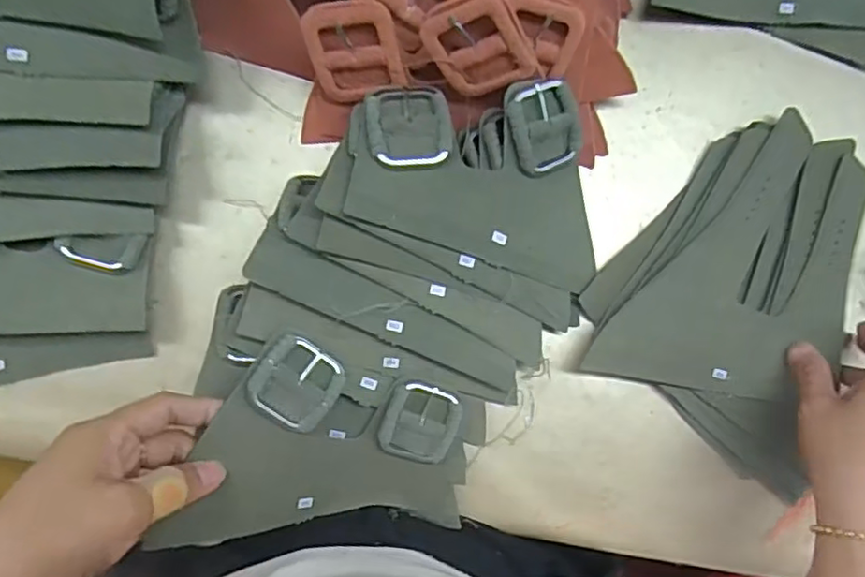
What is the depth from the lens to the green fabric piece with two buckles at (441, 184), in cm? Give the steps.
Opposite edges: (341, 207), (585, 207)
Physical size across the view: about 13.8 cm
Apparent size = 585 - 341 = 244 px
Focal length: about 640 px
Depth = focal length * physical size / apparent size = 640 * 13.8 / 244 = 36.2 cm
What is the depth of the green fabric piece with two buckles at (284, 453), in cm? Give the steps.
Opposite edges: (143, 541), (459, 516)
Physical size across the view: about 18.0 cm
Apparent size = sqrt((459 - 143)^2 + (541 - 516)^2) = 317 px
Depth = focal length * physical size / apparent size = 640 * 18.0 / 317 = 36.3 cm
